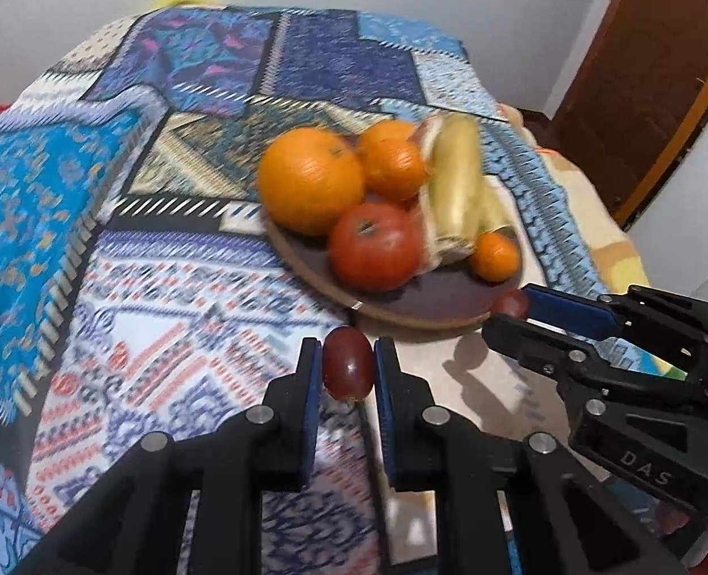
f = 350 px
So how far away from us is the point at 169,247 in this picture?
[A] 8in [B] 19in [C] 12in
A
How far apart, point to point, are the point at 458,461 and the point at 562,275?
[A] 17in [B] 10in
B
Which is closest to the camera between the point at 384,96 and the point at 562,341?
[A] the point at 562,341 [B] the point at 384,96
A
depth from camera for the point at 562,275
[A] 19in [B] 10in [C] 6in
B
